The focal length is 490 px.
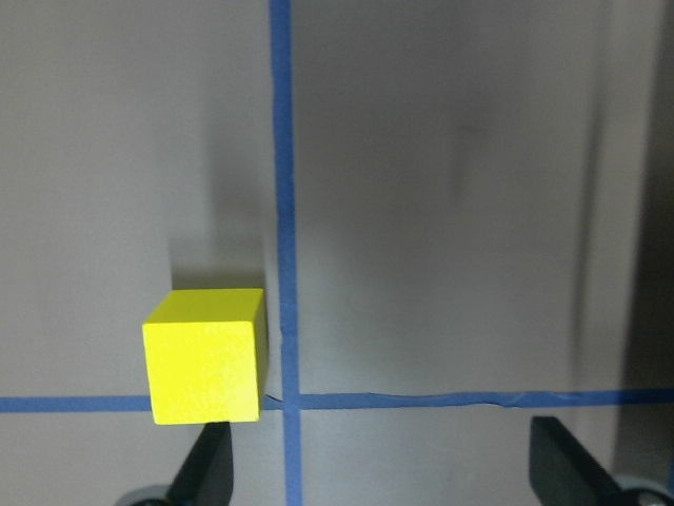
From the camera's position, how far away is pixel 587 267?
274 mm

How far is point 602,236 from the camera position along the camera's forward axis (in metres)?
0.270

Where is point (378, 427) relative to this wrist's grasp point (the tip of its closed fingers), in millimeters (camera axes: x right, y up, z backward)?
(11, -46, -132)

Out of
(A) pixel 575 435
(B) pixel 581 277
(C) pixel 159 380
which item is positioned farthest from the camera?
(A) pixel 575 435

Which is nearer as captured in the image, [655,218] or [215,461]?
[215,461]

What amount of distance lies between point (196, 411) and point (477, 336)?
158mm

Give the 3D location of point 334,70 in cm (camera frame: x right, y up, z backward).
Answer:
(-0.3, 9.2, -24.3)

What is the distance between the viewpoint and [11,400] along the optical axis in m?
0.278

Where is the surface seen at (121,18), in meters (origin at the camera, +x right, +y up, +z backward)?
(-0.105, 0.113, -0.234)

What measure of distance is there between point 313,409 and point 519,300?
13.5 centimetres

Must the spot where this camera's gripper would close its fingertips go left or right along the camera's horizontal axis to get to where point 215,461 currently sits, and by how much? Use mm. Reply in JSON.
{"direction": "left", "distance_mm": 45}

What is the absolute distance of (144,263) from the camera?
26.3 centimetres

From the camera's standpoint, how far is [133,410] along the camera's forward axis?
0.283 metres

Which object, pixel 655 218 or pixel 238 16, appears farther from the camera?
pixel 655 218

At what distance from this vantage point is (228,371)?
0.226 meters

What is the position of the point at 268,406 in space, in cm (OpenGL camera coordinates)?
(-4.2, -8.9, -28.6)

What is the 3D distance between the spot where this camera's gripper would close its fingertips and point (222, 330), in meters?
0.093

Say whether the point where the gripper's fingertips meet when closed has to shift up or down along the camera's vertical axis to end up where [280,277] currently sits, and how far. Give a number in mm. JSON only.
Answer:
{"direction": "up", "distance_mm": 45}

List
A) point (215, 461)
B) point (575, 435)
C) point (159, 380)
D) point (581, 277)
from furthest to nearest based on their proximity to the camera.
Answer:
point (575, 435) > point (581, 277) > point (159, 380) > point (215, 461)

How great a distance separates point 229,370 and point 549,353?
7.23 inches

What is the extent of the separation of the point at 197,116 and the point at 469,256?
161 mm

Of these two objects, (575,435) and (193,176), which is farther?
(575,435)

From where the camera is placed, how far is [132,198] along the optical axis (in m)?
0.254

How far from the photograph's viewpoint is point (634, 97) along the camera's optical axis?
253 mm

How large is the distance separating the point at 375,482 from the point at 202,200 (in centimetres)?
19.8

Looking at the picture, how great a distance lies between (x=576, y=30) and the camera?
0.244 m

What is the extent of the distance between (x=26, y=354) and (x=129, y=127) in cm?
14.1
